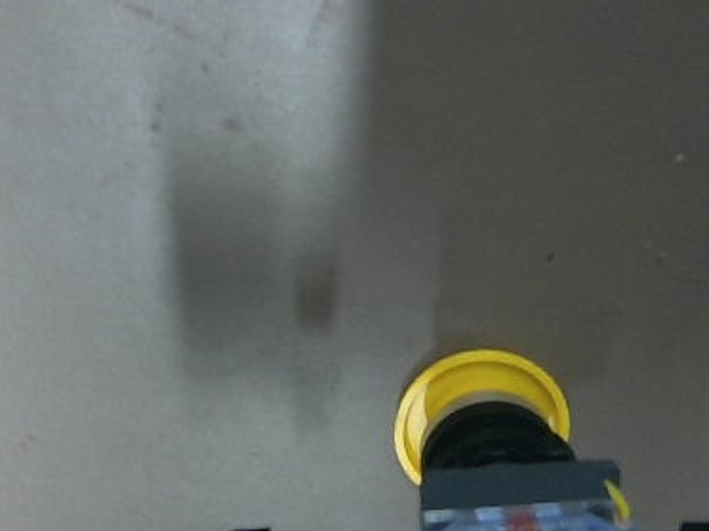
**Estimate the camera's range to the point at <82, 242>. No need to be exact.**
approx. 18 cm

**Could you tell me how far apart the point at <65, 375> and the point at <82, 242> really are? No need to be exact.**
approx. 3 cm

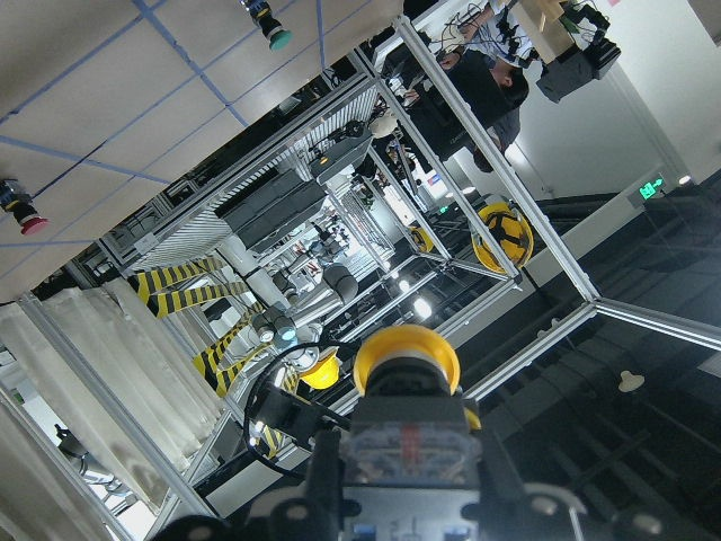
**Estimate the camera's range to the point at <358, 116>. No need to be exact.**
approx. 233 cm

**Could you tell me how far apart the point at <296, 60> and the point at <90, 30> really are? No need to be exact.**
approx. 60 cm

